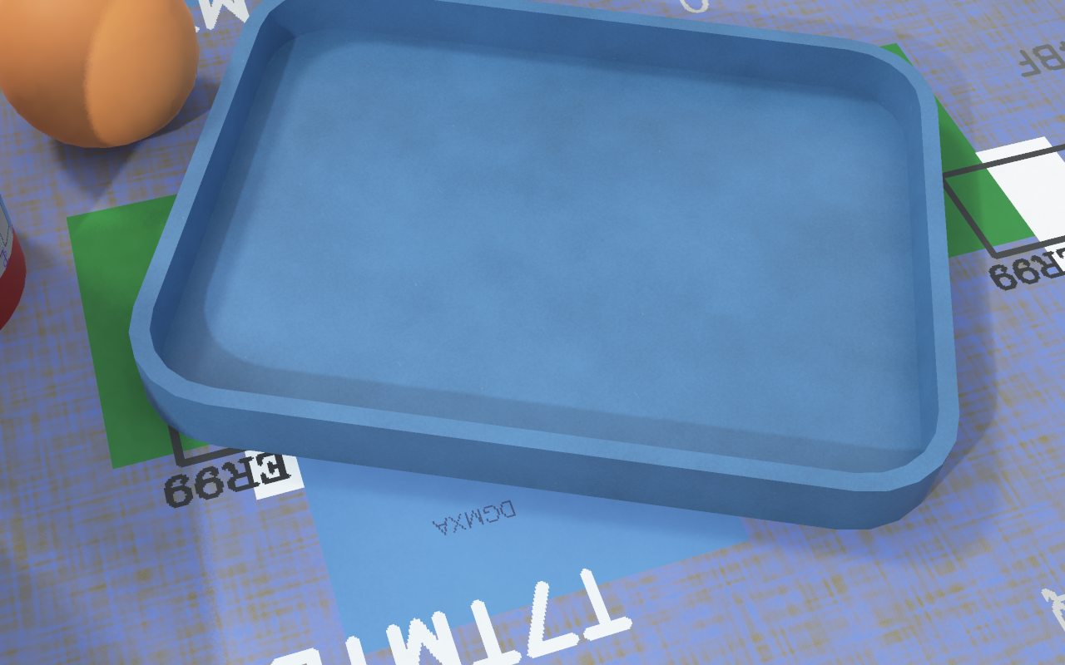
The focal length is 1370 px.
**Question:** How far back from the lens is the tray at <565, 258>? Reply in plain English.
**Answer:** Depth: 40.3 centimeters.

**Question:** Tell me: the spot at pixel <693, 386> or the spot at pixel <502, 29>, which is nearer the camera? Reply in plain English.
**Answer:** Should be the spot at pixel <693, 386>.

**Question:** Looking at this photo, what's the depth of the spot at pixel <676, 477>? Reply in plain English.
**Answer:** Somewhere near 34.6 centimeters.

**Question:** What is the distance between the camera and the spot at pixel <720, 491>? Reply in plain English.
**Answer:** I'd estimate 34.8 centimeters.

